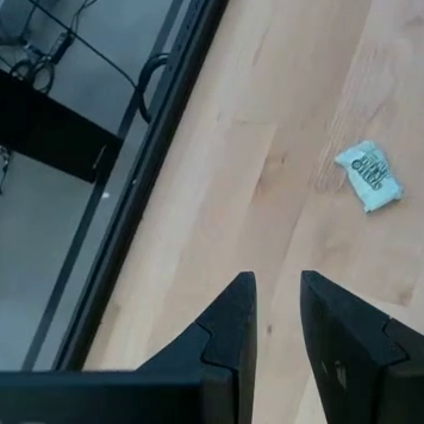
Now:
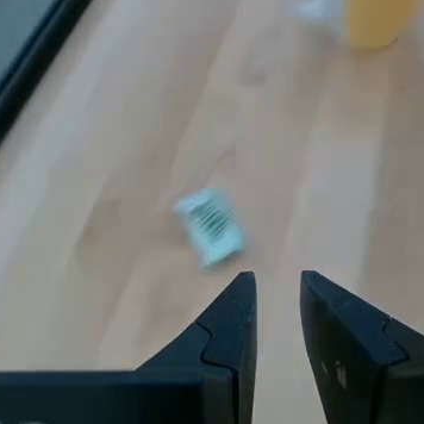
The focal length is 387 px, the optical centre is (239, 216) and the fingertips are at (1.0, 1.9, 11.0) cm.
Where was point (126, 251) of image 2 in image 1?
[296, 199]
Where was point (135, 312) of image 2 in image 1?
[305, 250]
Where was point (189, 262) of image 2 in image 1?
[353, 208]
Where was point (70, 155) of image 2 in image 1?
[242, 114]
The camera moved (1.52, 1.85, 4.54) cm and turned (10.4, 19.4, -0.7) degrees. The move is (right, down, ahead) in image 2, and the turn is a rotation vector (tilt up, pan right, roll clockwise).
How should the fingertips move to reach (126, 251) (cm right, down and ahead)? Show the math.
Same point in image 1: (296, 199)
Lens distortion: small
With the camera's turn undone = (296, 199) rotated by (-10.4, -19.4, 0.7) degrees = (163, 270)
Shift in x = 163 - 126 = 37 px
Pixels from centre = 163 - 239 = -76 px
Depth = (focal length * move right - pixels from centre * move ahead) / shift = (387 * 1.52 - (-76) * 4.54) / 37 = (588.24 - (-345.04)) / 37 = 933.28 / 37 = 25.2 cm
Right of the camera = (x - centre x) * depth / focal length = (126 - 239) * 25.2 / 387 = -7.4 cm
Down from the camera = (y - centre y) * depth / focal length = (251 - 216) * 25.2 / 387 = 2.3 cm
Offset = (right, down, depth) - fingertips = (-7.4, 2.3, 25.2) - (1.0, 1.9, 11.0) = (-8.4, 0.4, 14.2) cm
Between the fingers? no
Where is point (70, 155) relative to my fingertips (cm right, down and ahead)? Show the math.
Same point in image 1: (242, 114)
Lens distortion: small
With the camera's turn undone = (242, 114) rotated by (-10.4, -19.4, 0.7) degrees = (109, 183)
Shift in x = 109 - 70 = 39 px
Pixels from centre = 109 - 239 = -130 px
Depth = (focal length * move right - pixels from centre * move ahead) / shift = (387 * 1.52 - (-130) * 4.54) / 39 = (588.24 - (-590.2)) / 39 = 1178.44 / 39 = 30.2 cm
Right of the camera = (x - centre x) * depth / focal length = (70 - 239) * 30.2 / 387 = -13.2 cm
Down from the camera = (y - centre y) * depth / focal length = (155 - 216) * 30.2 / 387 = -4.8 cm
Offset = (right, down, depth) - fingertips = (-13.2, -4.8, 30.2) - (1.0, 1.9, 11.0) = (-14.2, -6.7, 19.2) cm
Between the fingers? no
